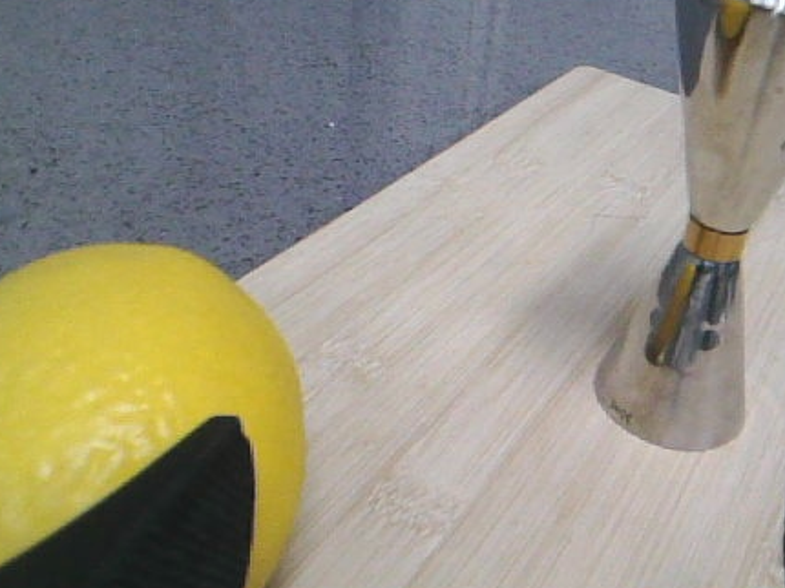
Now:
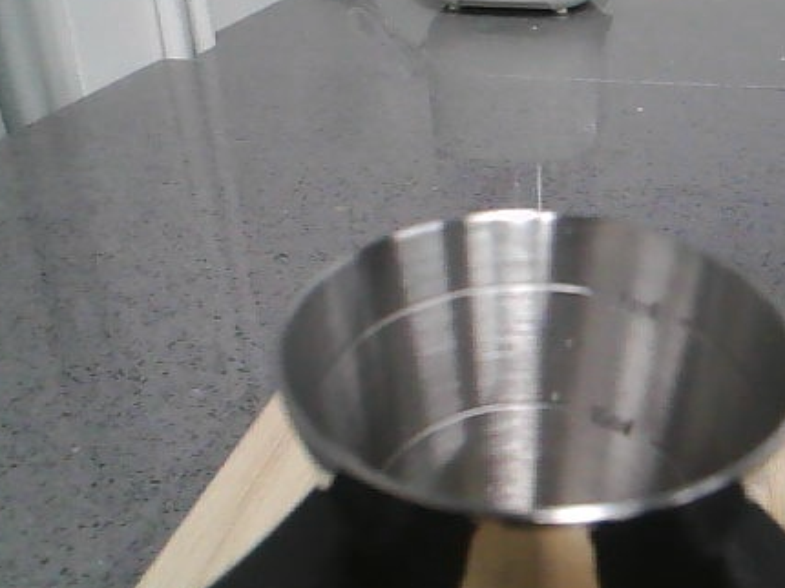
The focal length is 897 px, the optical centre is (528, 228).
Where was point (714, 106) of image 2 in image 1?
out of view
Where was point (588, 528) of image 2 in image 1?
moved
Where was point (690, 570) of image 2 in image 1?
on the gripper
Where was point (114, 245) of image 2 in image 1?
out of view
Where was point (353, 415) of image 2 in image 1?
moved
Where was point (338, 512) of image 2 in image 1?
on the gripper
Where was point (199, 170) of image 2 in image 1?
out of view
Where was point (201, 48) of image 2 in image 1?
out of view
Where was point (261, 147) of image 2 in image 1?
out of view
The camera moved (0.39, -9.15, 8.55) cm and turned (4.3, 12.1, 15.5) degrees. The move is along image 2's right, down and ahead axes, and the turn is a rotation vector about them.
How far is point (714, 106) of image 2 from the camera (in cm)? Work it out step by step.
In image 1: out of view, so can't triangulate
Depth by eye ~ 69.4 cm
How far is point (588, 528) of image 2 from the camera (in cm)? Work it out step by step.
In image 1: it moved, so can't triangulate
Depth by eye ~ 6.8 cm
